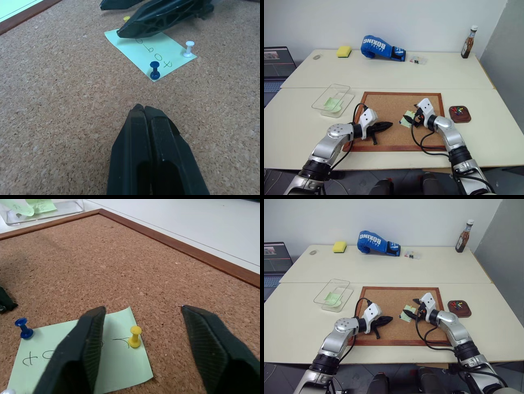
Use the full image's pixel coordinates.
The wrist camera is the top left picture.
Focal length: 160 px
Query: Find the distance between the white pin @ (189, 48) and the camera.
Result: 5.4 in
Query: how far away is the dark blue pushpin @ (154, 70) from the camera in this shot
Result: 4.8 in
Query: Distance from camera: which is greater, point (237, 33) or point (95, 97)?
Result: Point (237, 33)
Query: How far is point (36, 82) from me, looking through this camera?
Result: 5.0 in
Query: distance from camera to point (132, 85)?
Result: 4.8 in
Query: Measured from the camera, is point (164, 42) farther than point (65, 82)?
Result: Yep
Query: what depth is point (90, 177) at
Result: 3.4 in
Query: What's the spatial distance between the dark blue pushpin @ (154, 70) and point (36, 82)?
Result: 3.7 in
